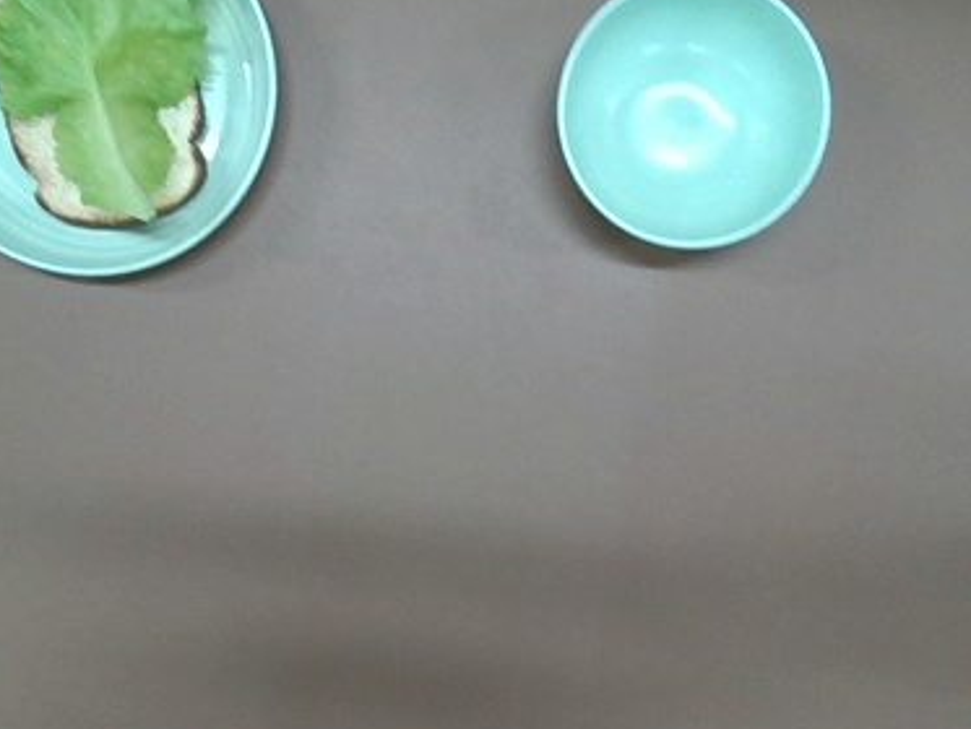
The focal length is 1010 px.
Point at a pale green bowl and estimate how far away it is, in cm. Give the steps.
Position in the image: (693, 84)
Edge pixels: (558, 109), (829, 109)
Apparent span = 829 - 558 = 271 px
Physical span ≈ 13.4 cm
Distance = focal length * physical span / apparent span = 1010 * 13.4 / 271 = 49.9 cm
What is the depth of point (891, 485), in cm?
56.9
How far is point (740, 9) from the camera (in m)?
0.500
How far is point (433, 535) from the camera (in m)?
0.573
